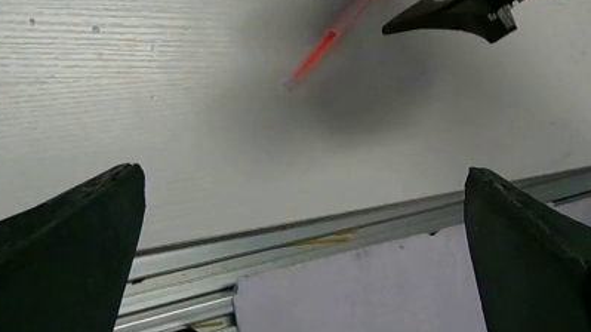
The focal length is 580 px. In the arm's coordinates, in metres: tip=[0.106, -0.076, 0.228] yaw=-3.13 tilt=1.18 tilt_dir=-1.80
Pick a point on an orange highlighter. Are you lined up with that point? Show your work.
Orange highlighter: at (360, 0)
Where the gripper would land if lowered straight down: (122, 217)
Gap right in the picture: about 0.159 m
Gap up in the picture: about 0.167 m
Picture right, in the arm's axes = (cos(yaw), sin(yaw)) = (cos(-3.13), sin(-3.13)) = (-1.000, -0.012)
Picture up, in the arm's axes = (-sin(yaw), cos(yaw)) = (0.012, -1.000)
Move = gap right * picture right + gap up * picture up = 0.159 * (-1.000, -0.012) + 0.167 * (0.012, -1.000) = (-0.157, -0.169) m
New position = tip + move = (0.106, -0.076) + (-0.157, -0.169) = (-0.051, -0.245) m
Distance to move = sqrt((-0.157)^2 + (-0.169)^2) = 0.231 m
Lined up (within 0.02 m)? 0.231 >= 0.02, so no
